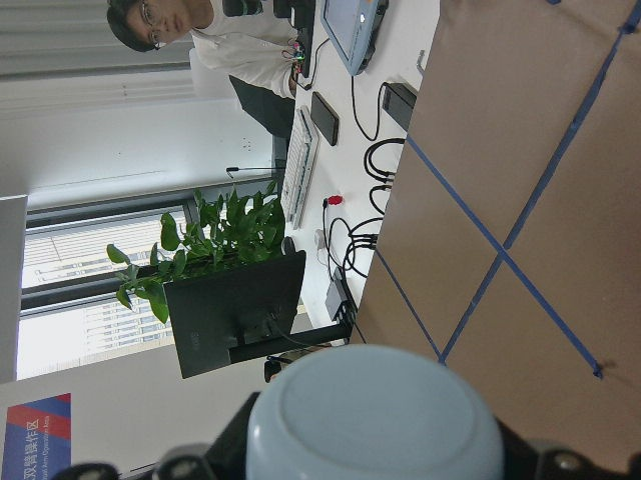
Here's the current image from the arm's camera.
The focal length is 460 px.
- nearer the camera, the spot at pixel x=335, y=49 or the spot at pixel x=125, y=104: The spot at pixel x=335, y=49
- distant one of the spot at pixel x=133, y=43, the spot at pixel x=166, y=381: The spot at pixel x=166, y=381
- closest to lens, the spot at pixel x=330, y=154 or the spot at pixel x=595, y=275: The spot at pixel x=595, y=275
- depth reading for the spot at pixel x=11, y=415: 2.3 meters
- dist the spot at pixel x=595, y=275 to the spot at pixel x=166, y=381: 2.5 meters
